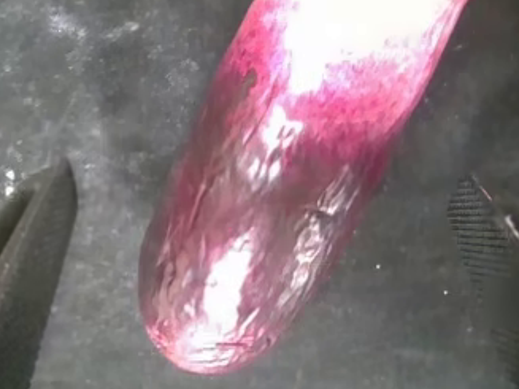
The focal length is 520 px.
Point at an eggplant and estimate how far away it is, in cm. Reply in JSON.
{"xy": [294, 161], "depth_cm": 9.7}
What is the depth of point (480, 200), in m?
0.117
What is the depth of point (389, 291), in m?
0.165
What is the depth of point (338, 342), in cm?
18.2
